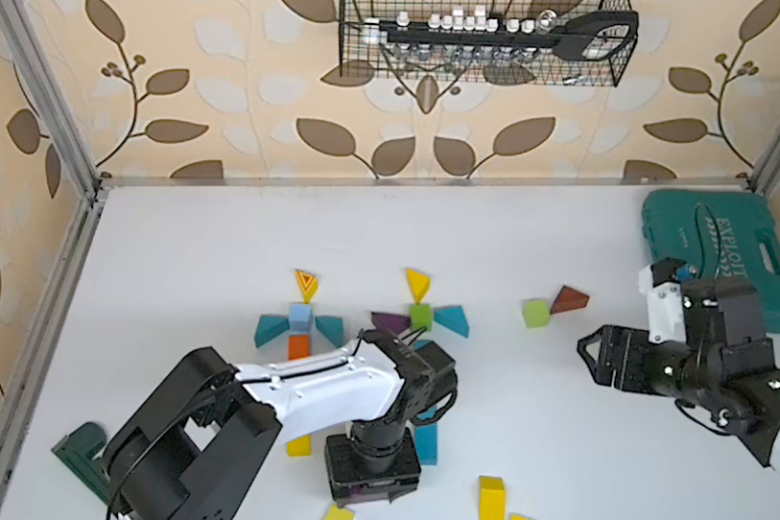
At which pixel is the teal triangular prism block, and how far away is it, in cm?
(267, 327), 100.7 cm
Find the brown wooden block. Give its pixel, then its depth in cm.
(568, 298), 104.9 cm
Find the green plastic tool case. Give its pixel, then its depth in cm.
(715, 233), 109.2 cm
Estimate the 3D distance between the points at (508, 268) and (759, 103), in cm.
48.3
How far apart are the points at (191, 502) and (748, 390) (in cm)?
44.7
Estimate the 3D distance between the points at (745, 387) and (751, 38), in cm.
68.1
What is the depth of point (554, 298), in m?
1.045
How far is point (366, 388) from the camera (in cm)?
61.9
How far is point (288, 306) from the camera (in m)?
1.049
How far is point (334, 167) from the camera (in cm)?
124.1
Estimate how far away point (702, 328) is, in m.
0.646
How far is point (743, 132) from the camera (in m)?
1.179
